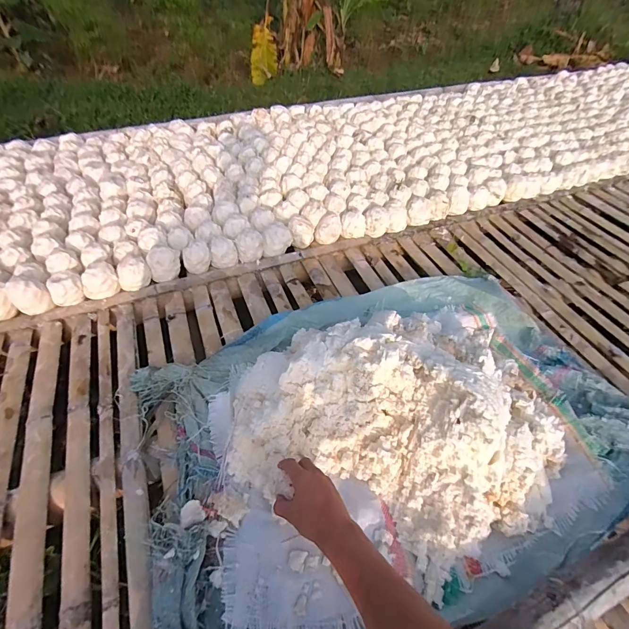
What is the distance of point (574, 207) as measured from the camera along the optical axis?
131.4 centimetres

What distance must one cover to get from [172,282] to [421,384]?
0.712m

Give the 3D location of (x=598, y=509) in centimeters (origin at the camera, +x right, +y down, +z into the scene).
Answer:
(48.2, 33.1, 61.9)

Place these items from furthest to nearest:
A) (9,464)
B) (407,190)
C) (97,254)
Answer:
(407,190) > (97,254) > (9,464)

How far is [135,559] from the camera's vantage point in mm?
566

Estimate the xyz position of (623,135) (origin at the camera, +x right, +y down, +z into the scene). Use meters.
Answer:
(1.304, -0.754, 1.537)

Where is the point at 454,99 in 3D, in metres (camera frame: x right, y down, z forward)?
(0.690, -1.053, 1.788)

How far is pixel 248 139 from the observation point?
1449 mm

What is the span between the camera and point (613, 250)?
1.169m

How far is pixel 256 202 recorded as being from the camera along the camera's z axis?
45.79 inches

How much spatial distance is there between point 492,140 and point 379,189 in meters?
0.631

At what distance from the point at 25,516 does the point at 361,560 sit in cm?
57.1

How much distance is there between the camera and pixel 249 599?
53.4cm

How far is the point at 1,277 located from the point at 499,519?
1.177m

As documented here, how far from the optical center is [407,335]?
73.7 centimetres

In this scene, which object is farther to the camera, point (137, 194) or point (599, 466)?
point (137, 194)

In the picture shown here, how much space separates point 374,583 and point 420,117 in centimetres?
177.6

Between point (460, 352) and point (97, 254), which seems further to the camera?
point (97, 254)

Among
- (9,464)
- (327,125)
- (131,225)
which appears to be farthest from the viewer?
(327,125)

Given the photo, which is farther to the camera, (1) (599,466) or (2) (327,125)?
(2) (327,125)

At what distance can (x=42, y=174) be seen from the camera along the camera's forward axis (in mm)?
1213

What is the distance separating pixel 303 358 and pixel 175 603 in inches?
15.90

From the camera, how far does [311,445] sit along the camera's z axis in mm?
680
